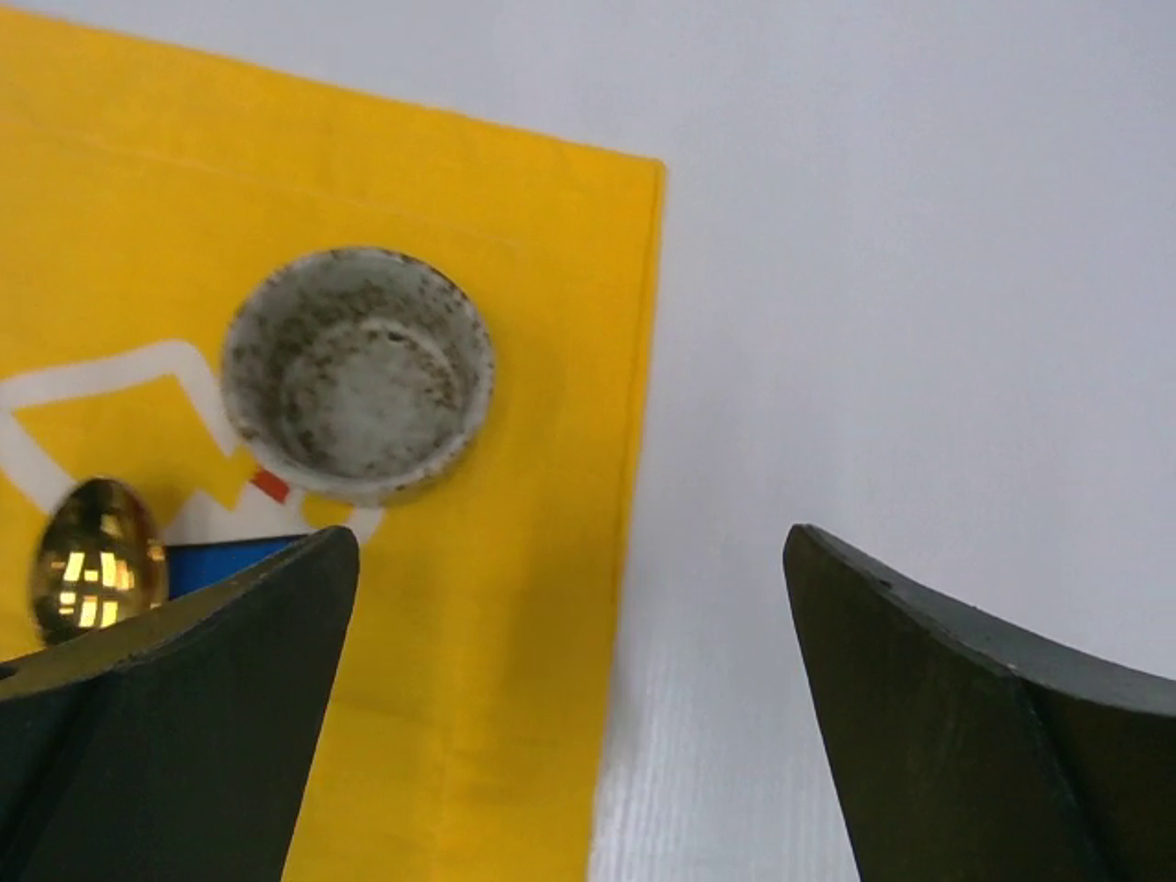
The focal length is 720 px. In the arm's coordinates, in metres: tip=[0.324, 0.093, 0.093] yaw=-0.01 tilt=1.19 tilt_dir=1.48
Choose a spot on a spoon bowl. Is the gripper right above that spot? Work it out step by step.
Spoon bowl: pixel (96, 557)
Spot straight below the gripper: (525, 590)
Offset right in the picture ≈ -0.114 m
Offset up in the picture ≈ 0.004 m
Picture right, in the arm's axes = (cos(yaw), sin(yaw)) = (cos(-0.01), sin(-0.01)) = (1.000, -0.010)
Picture up, in the arm's axes = (-sin(yaw), cos(yaw)) = (0.010, 1.000)
Move = offset right * picture right + offset up * picture up = -0.114 * (1.000, -0.010) + 0.004 * (0.010, 1.000) = (-0.114, 0.005) m
Goal = tip + move = (0.324, 0.093) + (-0.114, 0.005) = (0.210, 0.098) m
Distance to move = sqrt((-0.114)^2 + 0.005^2) = 0.114 m
Lined up (within 0.02 m)? 0.114 >= 0.02, so no
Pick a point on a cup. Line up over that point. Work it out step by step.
Cup: pixel (359, 373)
Spot straight below the gripper: (525, 590)
Offset right in the picture ≈ -0.055 m
Offset up in the picture ≈ 0.066 m
Picture right, in the arm's axes = (cos(yaw), sin(yaw)) = (cos(-0.01), sin(-0.01)) = (1.000, -0.010)
Picture up, in the arm's axes = (-sin(yaw), cos(yaw)) = (0.010, 1.000)
Move = offset right * picture right + offset up * picture up = -0.055 * (1.000, -0.010) + 0.066 * (0.010, 1.000) = (-0.054, 0.067) m
Goal = tip + move = (0.324, 0.093) + (-0.054, 0.067) = (0.270, 0.160) m
Distance to move = sqrt((-0.054)^2 + 0.067^2) = 0.086 m
Lined up before the move (within 0.02 m)? 0.086 >= 0.02, so no
